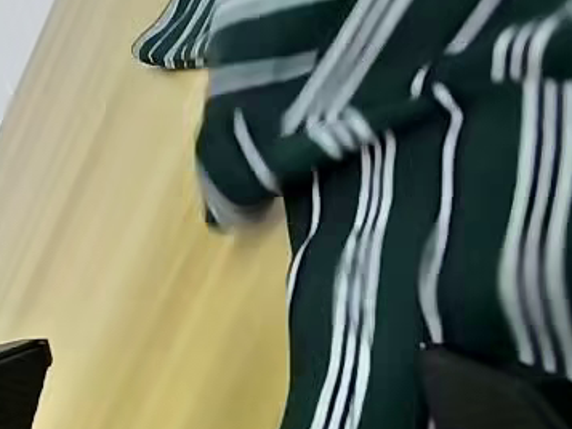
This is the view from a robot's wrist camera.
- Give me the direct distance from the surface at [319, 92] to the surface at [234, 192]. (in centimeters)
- Roughly 3.8 centimeters.
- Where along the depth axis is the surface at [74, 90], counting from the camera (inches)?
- Roughly 16.2 inches.
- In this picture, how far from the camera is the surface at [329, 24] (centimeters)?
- Roughly 16.4 centimeters.
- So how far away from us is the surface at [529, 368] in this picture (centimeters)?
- Roughly 6.9 centimeters.
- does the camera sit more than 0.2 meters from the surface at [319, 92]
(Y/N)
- N.
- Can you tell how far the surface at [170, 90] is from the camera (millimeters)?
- Roughly 263 millimeters.
